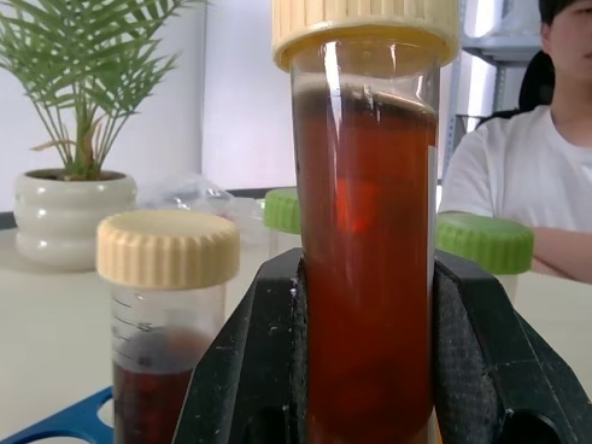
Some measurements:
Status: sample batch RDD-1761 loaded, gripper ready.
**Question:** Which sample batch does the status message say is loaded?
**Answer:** The loaded sample batch is RDD-1761.

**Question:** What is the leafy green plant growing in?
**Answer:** A white ribbed pot

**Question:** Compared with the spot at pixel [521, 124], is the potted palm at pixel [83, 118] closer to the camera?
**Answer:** Yes

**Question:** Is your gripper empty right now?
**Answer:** No, it isn't.

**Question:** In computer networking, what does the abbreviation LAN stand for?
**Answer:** Local area network

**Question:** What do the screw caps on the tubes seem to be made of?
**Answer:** They seem to be made of plastic.

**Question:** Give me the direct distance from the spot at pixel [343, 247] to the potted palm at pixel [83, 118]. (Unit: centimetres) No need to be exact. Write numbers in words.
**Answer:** Forty centimetres

